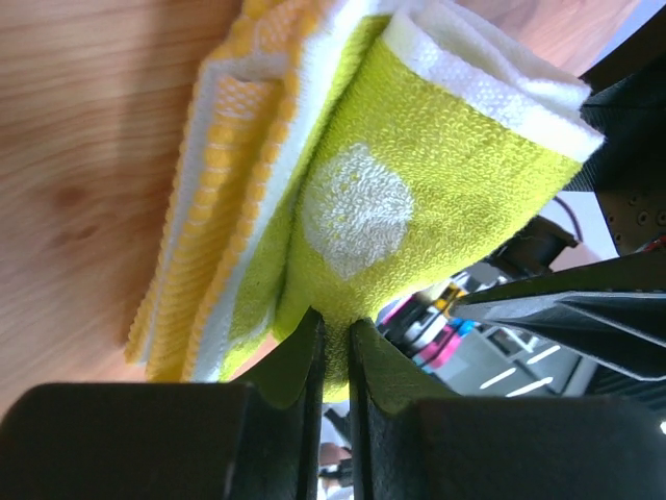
depth of the spot at pixel column 407, row 26
Tell me briefly.
Answer: 3.3 inches, roughly.
Is the spot at pixel column 125, row 133 or is the spot at pixel column 322, row 320 the farther one from the camera? Tell me briefly.
Answer: I think the spot at pixel column 322, row 320.
Please tell me the depth of the spot at pixel column 129, row 255 as seen from the camera. Tell me briefly.
Answer: I'd say 3.9 inches.
How far back from the lens is the spot at pixel column 315, row 360? Tell me briefly.
Answer: Approximately 3.6 inches.
What's the camera's distance to the spot at pixel column 380, row 228? Tell me briefly.
Answer: The camera is 4.2 inches from the spot at pixel column 380, row 228.
From the spot at pixel column 125, row 133, how far is the spot at pixel column 315, row 360? Tell me briefly.
Answer: Best guess: 2.4 inches.
